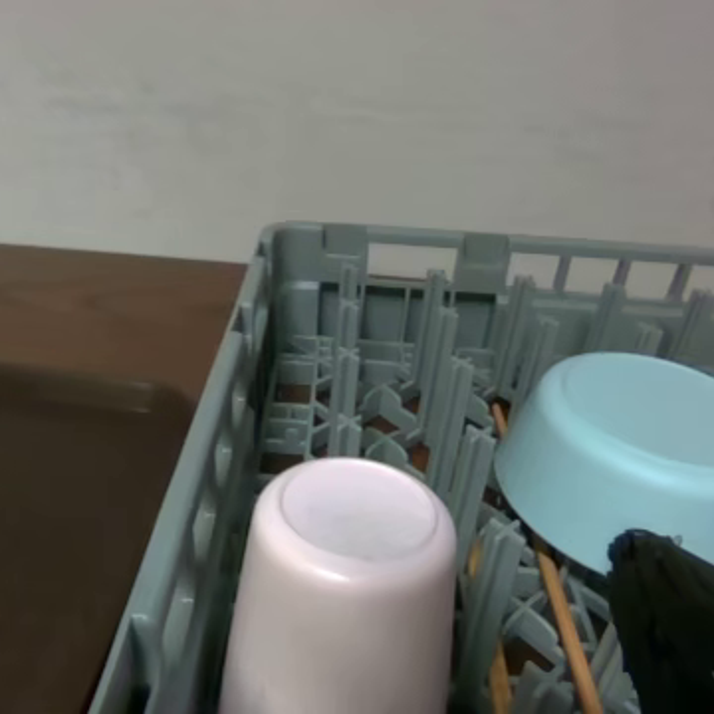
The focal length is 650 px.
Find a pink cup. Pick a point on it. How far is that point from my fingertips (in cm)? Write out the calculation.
Where the fingertips would meet: at (278, 590), depth ~ 9.5 cm
Pink cup: at (334, 576), depth ~ 15.5 cm
Ahead = object depth - fingertip depth = 15.5 - 9.5 = 6.0 cm
Right of the fingertips ~ 1.3 cm
Down from the fingertips ~ 1.9 cm
Straight-line distance = sqrt(ahead**2 + right**2 + down**2) = sqrt(6.0**2 + 1.3**2 + 1.9**2) = 6.4 cm
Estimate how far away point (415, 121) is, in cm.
53.3
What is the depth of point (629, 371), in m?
0.294
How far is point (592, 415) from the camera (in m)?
0.263
